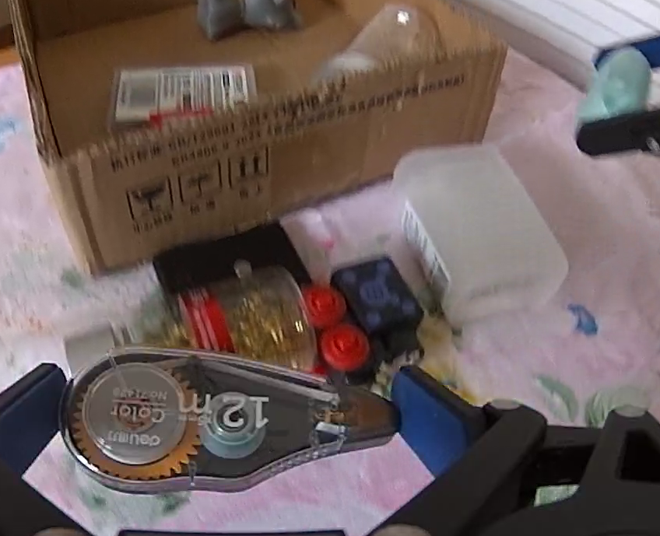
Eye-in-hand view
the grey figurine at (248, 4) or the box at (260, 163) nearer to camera The box, it seems.
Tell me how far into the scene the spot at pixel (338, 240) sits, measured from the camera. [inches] The spot at pixel (338, 240) sits about 11.8 in away.
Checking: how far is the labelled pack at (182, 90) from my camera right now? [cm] I'd estimate 32.3 cm.
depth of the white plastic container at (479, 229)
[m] The camera is 0.267 m from the white plastic container at (479, 229).
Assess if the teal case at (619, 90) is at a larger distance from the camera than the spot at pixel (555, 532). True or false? True
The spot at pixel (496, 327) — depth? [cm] The camera is 27.7 cm from the spot at pixel (496, 327).
